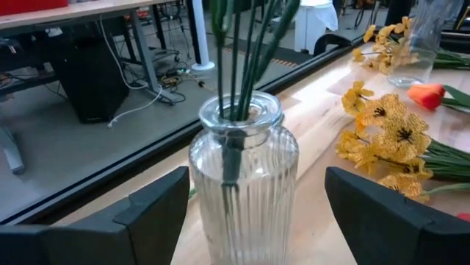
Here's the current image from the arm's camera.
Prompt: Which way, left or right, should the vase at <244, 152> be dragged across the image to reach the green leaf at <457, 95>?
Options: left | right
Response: right

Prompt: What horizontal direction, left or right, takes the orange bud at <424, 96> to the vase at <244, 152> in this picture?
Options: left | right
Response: left

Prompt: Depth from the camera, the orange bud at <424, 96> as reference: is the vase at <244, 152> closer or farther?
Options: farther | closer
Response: closer

